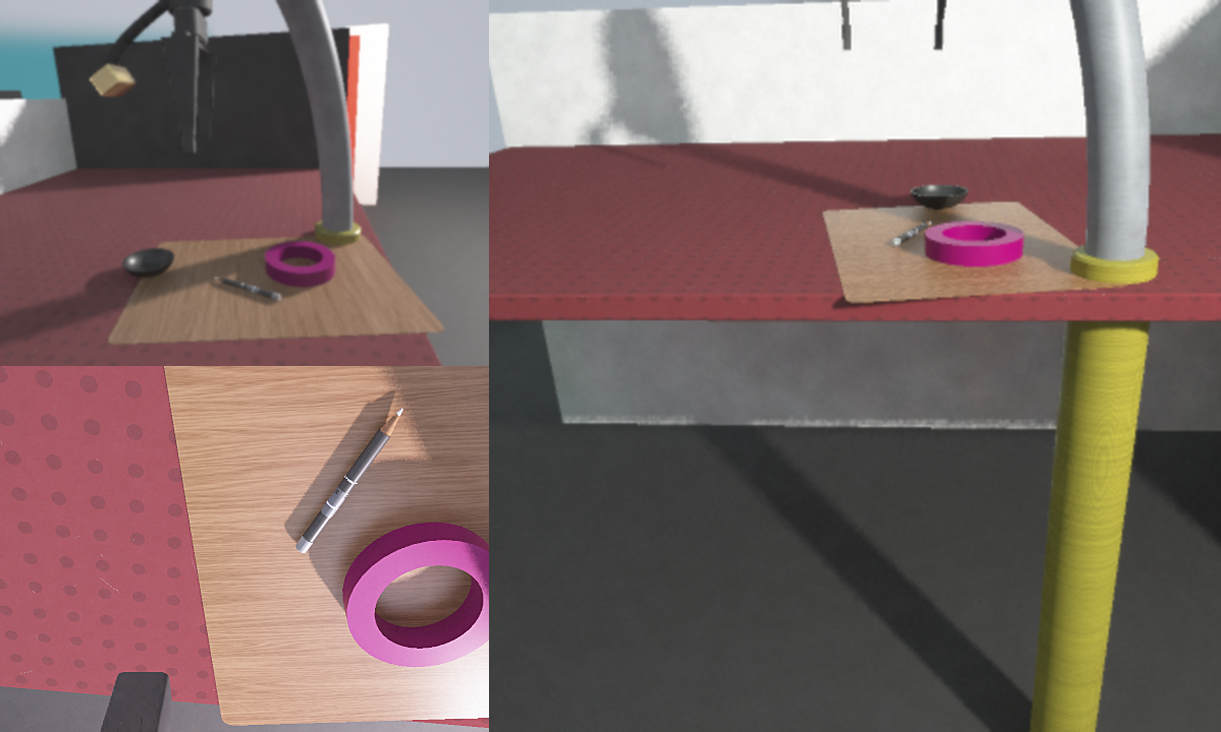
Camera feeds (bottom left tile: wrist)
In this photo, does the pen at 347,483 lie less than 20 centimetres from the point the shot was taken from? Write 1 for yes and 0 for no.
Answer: 0
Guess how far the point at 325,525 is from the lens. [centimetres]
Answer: The depth is 32.4 centimetres.
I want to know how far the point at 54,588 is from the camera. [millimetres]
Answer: That's 372 millimetres.
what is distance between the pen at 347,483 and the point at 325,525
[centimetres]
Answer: ~3.4 centimetres
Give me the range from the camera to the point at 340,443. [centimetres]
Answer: 30.1 centimetres or so.
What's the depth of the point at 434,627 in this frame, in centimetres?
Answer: Maybe 37.2 centimetres.
